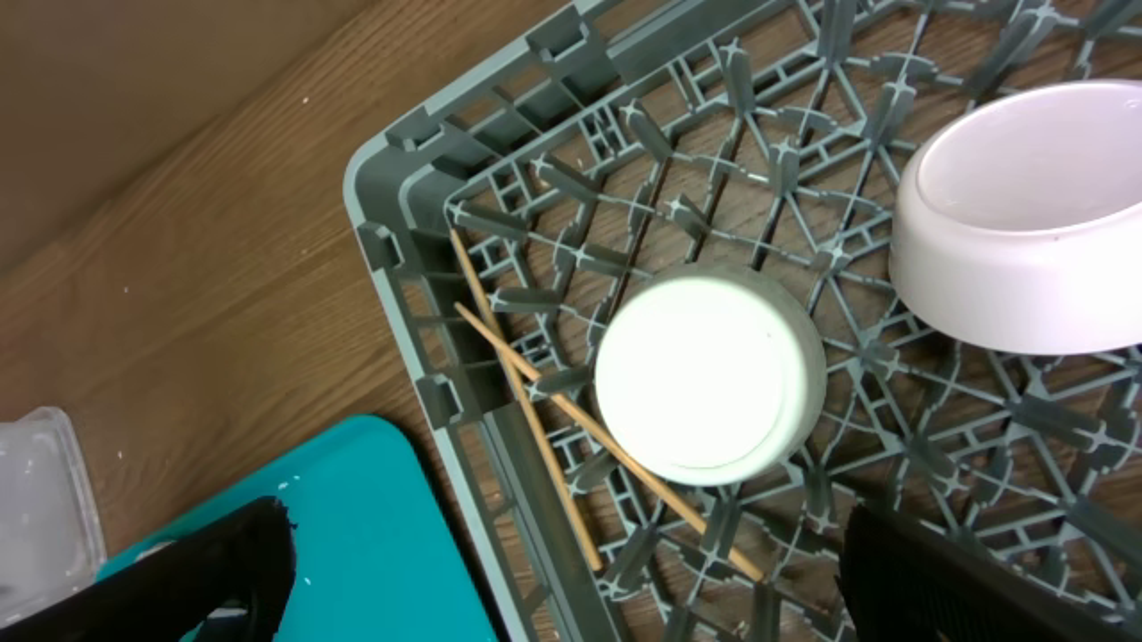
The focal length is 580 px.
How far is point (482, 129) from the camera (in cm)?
34.7
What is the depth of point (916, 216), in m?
0.24
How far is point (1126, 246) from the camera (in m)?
0.19
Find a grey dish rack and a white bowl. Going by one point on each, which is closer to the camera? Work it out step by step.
Grey dish rack: pixel (684, 131), depth ≈ 35.9 cm
White bowl: pixel (1017, 225), depth ≈ 20.7 cm
Depths: 20.7 < 35.9
Closer to the camera: white bowl
